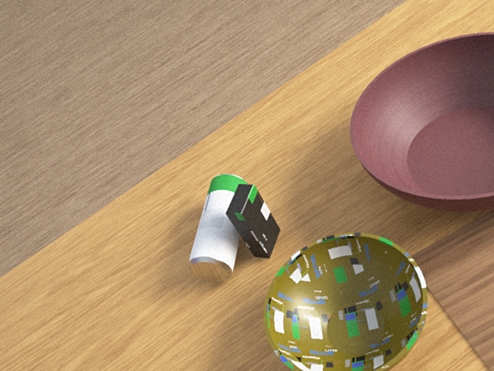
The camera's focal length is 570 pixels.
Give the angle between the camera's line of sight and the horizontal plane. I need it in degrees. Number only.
43
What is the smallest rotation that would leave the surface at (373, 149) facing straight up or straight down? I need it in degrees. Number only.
54
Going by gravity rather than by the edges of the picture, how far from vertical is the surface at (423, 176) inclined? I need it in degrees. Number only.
90
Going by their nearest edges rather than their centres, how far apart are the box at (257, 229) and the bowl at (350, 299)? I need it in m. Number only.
0.06
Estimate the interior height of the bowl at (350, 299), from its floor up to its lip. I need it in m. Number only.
0.05
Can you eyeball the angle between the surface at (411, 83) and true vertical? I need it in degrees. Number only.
31
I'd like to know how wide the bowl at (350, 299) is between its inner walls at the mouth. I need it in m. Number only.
0.15
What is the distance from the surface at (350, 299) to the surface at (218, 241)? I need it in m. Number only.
0.17
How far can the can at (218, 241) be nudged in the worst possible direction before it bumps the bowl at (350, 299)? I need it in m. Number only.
0.08
